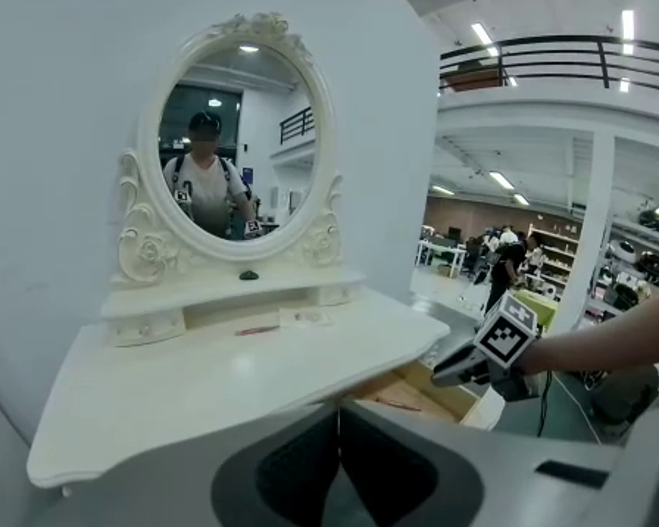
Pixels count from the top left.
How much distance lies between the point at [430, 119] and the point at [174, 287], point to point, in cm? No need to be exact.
129 centimeters.

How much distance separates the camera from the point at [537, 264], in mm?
3742 millimeters.

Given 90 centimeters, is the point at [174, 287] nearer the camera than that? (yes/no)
Yes.

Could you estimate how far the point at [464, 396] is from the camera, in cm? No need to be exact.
43 centimeters.

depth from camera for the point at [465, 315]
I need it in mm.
2807 millimeters.

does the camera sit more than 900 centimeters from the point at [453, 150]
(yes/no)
No.

